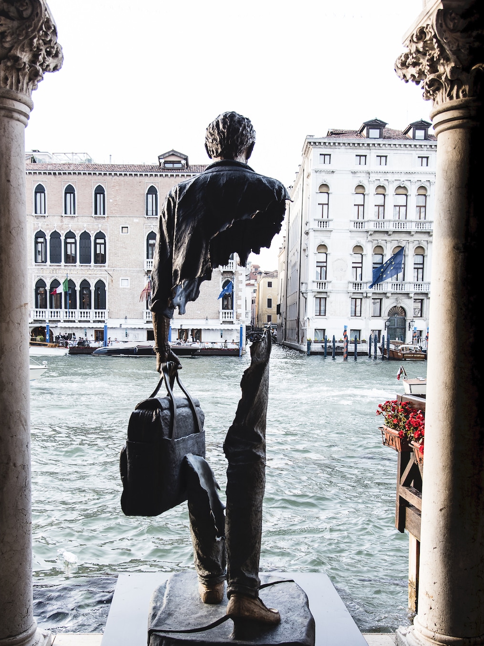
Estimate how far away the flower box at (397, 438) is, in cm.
364.6
